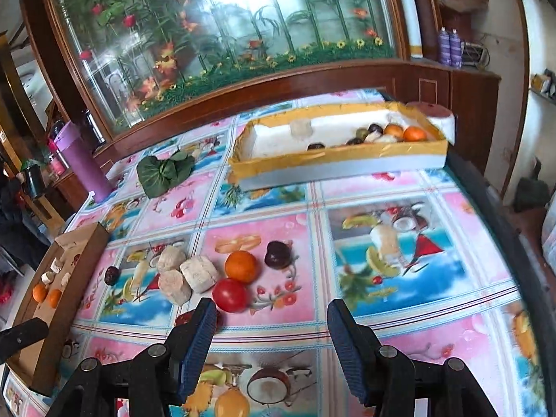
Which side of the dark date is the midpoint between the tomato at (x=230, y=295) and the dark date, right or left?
right
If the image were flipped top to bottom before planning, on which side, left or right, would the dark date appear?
left
